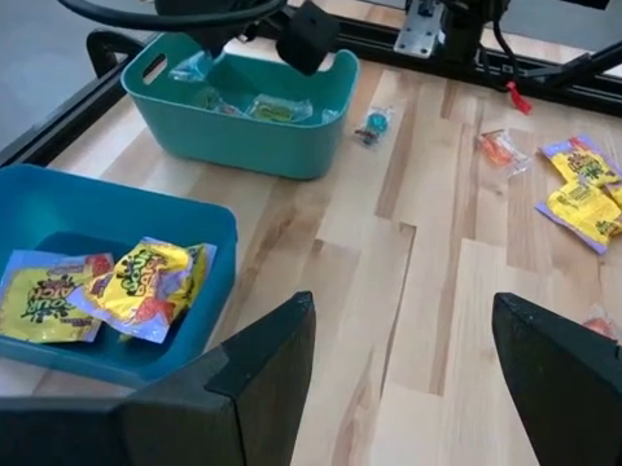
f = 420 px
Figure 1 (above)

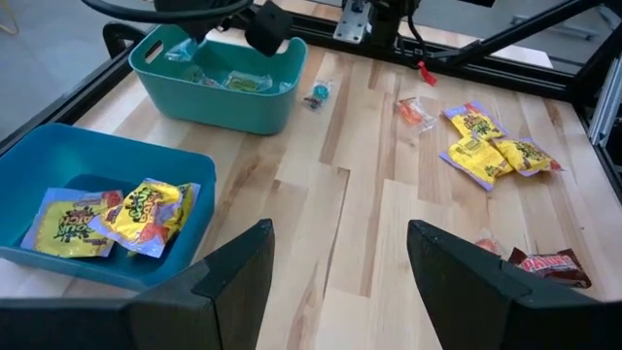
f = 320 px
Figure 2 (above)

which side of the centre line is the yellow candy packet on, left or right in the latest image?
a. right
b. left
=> a
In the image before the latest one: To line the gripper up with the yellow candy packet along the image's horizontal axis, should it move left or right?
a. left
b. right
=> b
